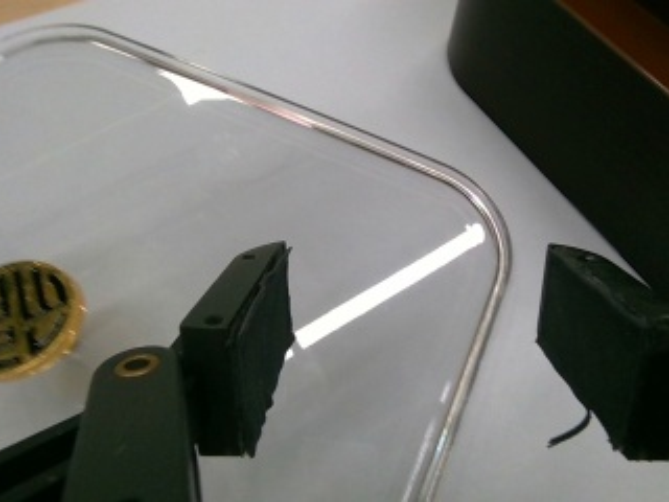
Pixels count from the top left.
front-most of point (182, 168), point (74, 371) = Point (74, 371).
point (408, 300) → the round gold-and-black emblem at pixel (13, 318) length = 11.9 cm.
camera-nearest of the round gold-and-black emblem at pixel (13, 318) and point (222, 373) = Point (222, 373).
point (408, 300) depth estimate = 16.8 cm.
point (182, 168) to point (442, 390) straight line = 13.6 cm.
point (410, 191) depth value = 18.9 cm.
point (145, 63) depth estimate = 22.3 cm.
